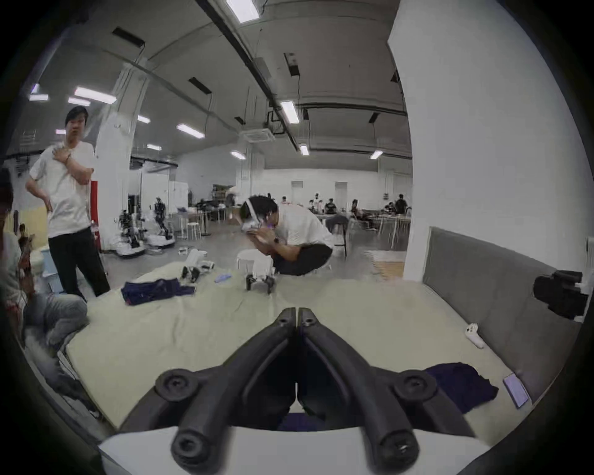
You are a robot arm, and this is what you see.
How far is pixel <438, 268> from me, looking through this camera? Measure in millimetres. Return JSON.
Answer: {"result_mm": 830}
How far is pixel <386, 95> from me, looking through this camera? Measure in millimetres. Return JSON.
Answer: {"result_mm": 4384}
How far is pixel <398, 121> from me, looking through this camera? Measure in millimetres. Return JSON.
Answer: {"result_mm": 6264}
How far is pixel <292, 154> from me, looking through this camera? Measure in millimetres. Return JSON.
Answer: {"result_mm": 8148}
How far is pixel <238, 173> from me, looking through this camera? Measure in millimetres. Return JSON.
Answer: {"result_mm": 8419}
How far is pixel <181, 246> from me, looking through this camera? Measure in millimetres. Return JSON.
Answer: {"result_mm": 3532}
